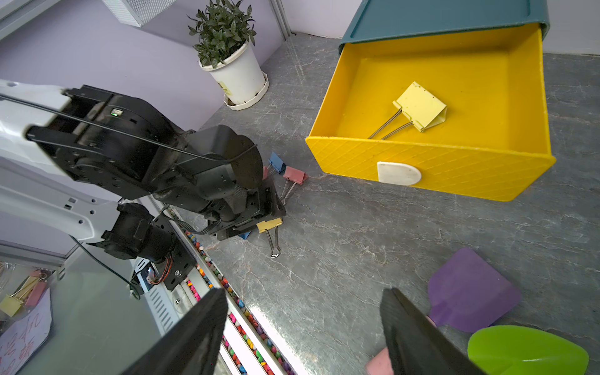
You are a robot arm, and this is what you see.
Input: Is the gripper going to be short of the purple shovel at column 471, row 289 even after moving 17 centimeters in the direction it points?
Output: No.
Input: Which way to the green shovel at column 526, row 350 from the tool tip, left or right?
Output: Easy: right.
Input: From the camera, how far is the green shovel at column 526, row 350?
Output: The green shovel at column 526, row 350 sits about 23.2 centimeters away.
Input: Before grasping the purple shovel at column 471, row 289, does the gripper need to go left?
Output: No.
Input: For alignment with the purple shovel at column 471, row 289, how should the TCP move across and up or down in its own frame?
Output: Shift 21.6 centimeters to the right and 14.6 centimeters down.
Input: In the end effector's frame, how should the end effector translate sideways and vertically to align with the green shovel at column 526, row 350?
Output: In the gripper's own frame, pointing the fingers straight at the green shovel at column 526, row 350 calls for a shift of 24.7 centimeters to the right and 17.1 centimeters down.
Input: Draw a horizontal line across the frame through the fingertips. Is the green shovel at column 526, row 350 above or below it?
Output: In the frame, the green shovel at column 526, row 350 is below the fingertips.
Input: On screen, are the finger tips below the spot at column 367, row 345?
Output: No.
